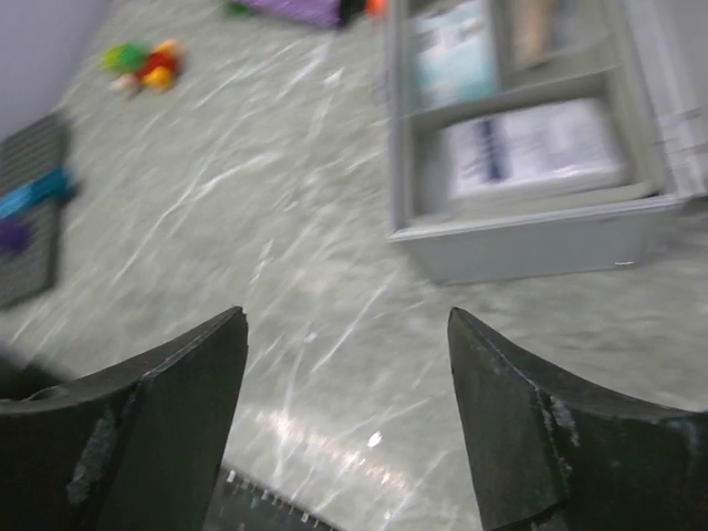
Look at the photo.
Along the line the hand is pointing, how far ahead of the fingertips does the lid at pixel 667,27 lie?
Approximately 17.6 centimetres
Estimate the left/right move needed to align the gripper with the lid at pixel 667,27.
Right: 17.4 centimetres
